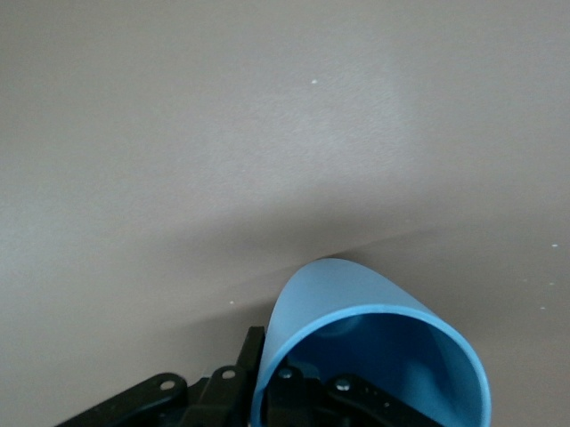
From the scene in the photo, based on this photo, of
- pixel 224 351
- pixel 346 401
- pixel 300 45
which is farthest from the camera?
pixel 224 351

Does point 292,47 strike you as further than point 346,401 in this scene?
Yes

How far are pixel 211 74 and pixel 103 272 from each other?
0.15m

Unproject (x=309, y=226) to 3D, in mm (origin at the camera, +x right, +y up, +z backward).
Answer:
(14, -6, -217)

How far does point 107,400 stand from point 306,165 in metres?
0.16

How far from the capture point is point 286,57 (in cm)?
20.8

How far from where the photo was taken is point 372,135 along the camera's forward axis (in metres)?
0.21

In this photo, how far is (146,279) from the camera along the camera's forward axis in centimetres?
22.7

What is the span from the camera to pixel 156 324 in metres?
0.23

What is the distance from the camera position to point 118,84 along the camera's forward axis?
21.6 centimetres

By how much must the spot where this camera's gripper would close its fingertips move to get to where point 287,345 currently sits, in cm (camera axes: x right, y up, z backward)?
(1.0, 2.1, 5.4)

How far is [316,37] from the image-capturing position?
206 millimetres

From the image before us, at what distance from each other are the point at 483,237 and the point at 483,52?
0.362 ft

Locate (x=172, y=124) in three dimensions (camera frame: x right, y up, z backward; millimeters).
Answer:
(-73, 58, -216)

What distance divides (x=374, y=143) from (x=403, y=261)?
0.247ft

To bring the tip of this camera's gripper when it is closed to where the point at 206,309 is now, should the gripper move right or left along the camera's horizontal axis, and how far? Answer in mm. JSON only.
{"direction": "left", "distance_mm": 43}

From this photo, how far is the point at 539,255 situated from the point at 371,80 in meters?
0.15

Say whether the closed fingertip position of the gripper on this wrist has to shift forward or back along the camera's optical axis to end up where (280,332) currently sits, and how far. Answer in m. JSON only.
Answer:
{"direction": "back", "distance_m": 0.039}

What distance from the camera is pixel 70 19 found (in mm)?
214

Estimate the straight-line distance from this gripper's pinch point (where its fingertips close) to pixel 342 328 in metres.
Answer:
0.07

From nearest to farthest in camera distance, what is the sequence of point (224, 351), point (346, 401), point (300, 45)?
point (346, 401) → point (300, 45) → point (224, 351)

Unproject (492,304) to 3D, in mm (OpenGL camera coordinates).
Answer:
(128, -55, -215)

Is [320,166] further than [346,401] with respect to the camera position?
Yes

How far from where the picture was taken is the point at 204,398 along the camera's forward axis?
10.1cm

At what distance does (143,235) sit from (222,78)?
0.366ft

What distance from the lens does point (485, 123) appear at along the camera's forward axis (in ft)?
0.67
